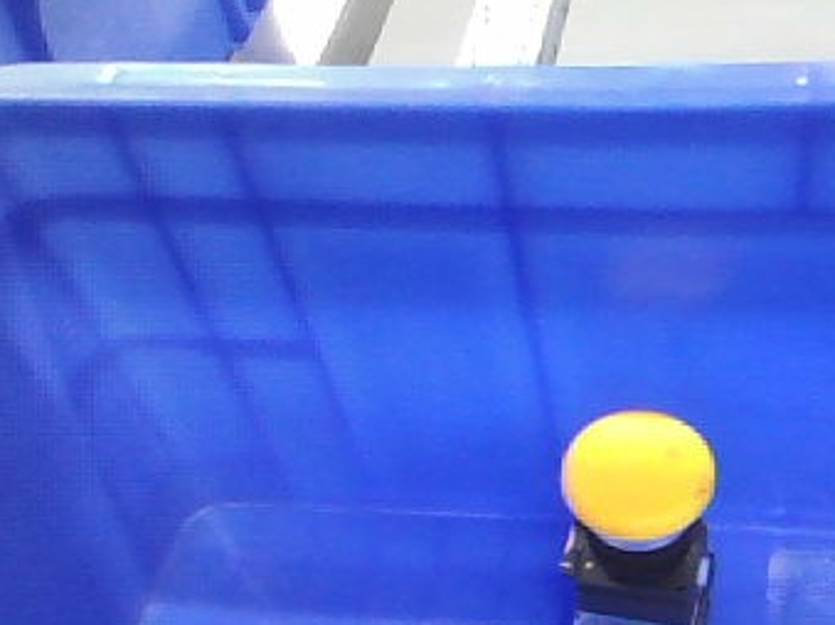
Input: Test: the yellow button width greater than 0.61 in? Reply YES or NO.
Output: YES
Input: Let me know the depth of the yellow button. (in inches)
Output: 11.9
